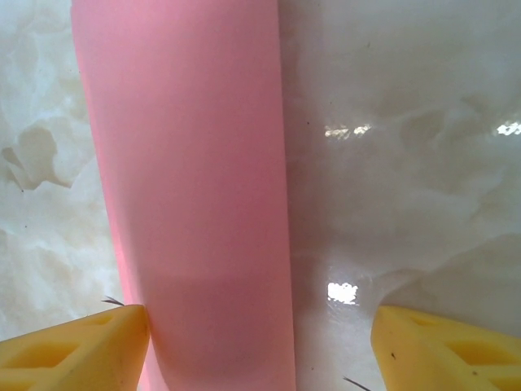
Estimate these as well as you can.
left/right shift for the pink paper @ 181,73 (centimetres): 2.0 left
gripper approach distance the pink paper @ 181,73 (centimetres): 1.4
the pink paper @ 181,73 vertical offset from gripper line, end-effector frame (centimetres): 6.6 up
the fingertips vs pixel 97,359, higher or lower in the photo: higher
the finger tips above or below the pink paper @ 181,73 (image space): below
